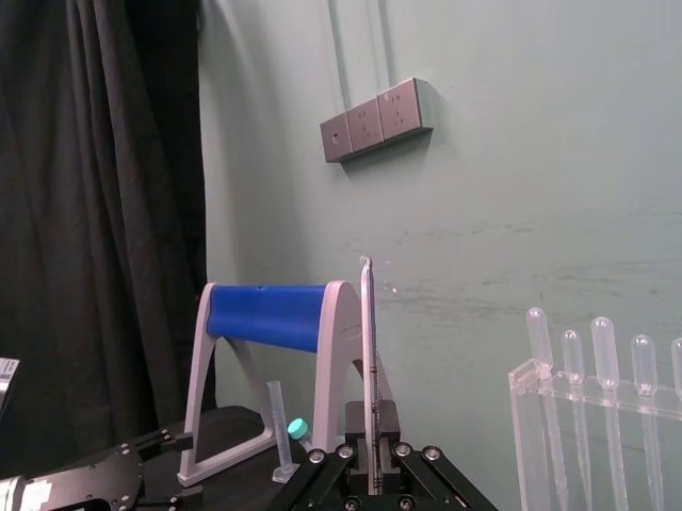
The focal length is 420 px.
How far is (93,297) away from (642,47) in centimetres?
122.4

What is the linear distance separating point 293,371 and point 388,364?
36.6 centimetres

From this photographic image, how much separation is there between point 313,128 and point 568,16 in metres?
0.565

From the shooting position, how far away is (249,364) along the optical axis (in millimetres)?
654

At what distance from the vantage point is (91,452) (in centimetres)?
108.9

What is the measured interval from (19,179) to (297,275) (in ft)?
2.440

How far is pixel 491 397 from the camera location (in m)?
0.735

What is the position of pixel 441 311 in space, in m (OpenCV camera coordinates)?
(0.182, 0.093, 0.792)

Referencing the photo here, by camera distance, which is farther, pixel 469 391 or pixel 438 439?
pixel 438 439

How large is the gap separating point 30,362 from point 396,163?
3.386 ft

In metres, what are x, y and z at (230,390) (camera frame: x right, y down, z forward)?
(-0.386, 0.433, 1.414)

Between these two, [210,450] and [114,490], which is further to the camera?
[210,450]

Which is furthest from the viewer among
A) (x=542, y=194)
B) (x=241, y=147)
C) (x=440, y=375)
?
(x=241, y=147)

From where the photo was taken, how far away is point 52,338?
108.0 centimetres

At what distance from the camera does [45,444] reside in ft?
3.491

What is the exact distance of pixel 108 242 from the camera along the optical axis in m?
1.023

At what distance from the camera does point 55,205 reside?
1084mm

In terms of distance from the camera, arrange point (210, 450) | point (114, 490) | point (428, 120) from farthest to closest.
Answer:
point (428, 120) → point (210, 450) → point (114, 490)

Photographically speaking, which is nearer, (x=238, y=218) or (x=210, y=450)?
(x=210, y=450)

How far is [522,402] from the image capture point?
1.130 ft

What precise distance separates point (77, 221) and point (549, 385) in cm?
115.4

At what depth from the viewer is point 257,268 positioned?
1265 millimetres

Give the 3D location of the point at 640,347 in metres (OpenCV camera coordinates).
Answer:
(0.206, 0.060, 0.290)
